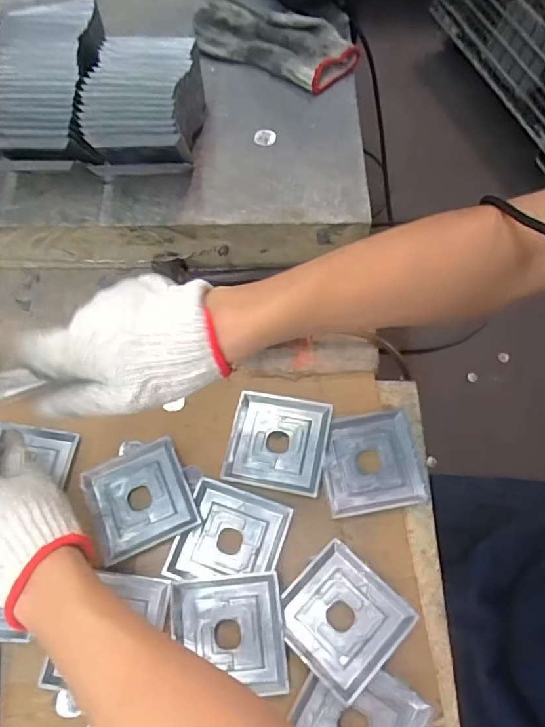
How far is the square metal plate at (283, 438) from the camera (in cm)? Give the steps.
Edge pixels: (229, 435), (325, 452)
Real span ≈ 9.2 cm
Span in pixels = √((325 − 229)² + (452 − 435)²) = 97 px
Focal length ≈ 510 px
Depth = focal length × real span / span in pixels = 510 × 9.2 / 97 = 48.4 cm
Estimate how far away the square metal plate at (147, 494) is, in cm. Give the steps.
Edge pixels: (89, 517), (186, 479)
Real span ≈ 9.6 cm
Span in pixels = √((186 − 89)² + (517 − 479)²) = 104 px
Depth = focal length × real span / span in pixels = 510 × 9.6 / 104 = 47.1 cm
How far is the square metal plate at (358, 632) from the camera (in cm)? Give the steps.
Edge pixels: (296, 578), (385, 664)
Real span ≈ 10.3 cm
Span in pixels = √((385 − 296)² + (664 − 578)²) = 124 px
Depth = focal length × real span / span in pixels = 510 × 10.3 / 124 = 42.4 cm
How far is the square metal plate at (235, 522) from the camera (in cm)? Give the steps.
Edge pixels: (226, 481), (189, 580)
Real span ≈ 9.5 cm
Span in pixels = √((226 − 189)² + (580 − 481)²) = 106 px
Depth = focal length × real span / span in pixels = 510 × 9.5 / 106 = 45.7 cm
